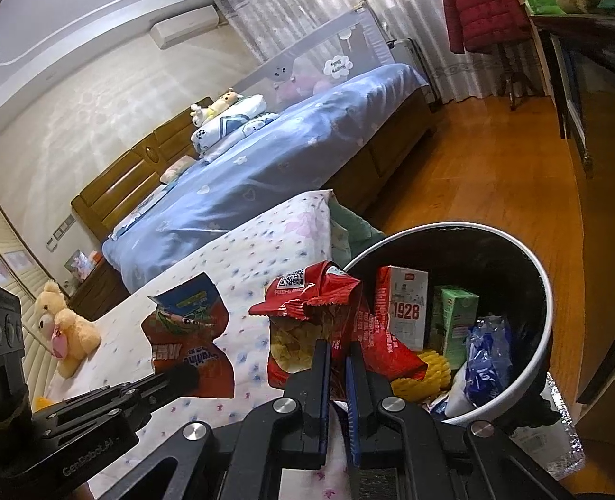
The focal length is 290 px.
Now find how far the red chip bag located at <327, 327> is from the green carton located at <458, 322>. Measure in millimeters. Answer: ~196 millimeters
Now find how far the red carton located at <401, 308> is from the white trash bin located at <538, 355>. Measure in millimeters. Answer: ~153 millimeters
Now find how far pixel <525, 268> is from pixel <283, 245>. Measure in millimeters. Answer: ~266 millimeters
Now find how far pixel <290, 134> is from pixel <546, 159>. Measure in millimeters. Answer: ~1097 millimeters
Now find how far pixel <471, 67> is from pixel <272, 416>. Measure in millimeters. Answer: ~2574 millimeters
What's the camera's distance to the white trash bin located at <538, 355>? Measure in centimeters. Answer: ~12.5 centimeters
